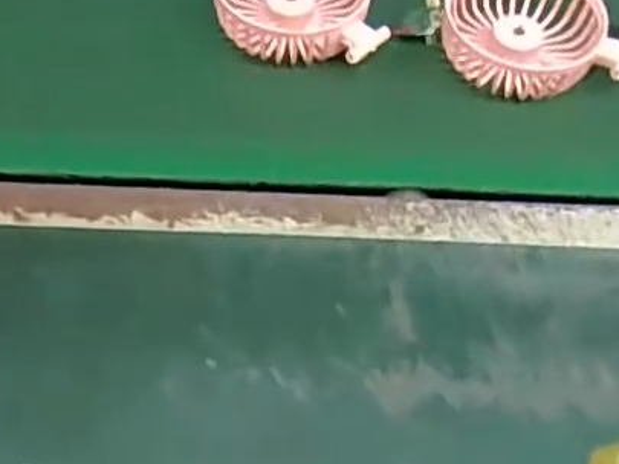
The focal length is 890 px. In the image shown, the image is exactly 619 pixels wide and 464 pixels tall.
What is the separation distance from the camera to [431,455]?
37.4cm

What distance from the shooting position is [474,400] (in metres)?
0.388

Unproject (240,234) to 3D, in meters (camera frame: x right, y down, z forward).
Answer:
(-0.033, 0.001, 0.426)

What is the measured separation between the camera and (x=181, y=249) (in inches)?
16.50

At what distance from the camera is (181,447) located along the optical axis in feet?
1.211

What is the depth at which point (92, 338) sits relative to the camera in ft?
1.297

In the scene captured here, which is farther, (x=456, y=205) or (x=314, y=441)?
(x=456, y=205)

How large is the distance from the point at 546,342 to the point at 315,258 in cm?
11.1

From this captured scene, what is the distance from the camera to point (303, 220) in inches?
17.14

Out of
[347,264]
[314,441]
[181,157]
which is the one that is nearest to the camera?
[314,441]

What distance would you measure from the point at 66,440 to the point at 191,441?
5.2 cm

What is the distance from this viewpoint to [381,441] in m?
0.376

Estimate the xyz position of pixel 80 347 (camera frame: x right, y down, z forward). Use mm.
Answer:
(-101, 51, 393)

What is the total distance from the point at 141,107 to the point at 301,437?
1.175ft

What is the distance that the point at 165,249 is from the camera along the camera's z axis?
1.375ft

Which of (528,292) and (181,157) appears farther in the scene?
(181,157)

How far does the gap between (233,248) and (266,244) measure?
0.016 metres

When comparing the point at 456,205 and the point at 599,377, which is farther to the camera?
the point at 456,205

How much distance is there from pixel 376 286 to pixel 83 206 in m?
0.147

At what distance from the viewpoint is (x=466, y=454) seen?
1.232ft

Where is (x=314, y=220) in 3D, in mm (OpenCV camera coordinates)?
(2, -6, 436)

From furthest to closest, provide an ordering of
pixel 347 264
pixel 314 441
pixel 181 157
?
pixel 181 157 → pixel 347 264 → pixel 314 441

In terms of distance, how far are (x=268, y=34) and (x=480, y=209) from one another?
0.150m
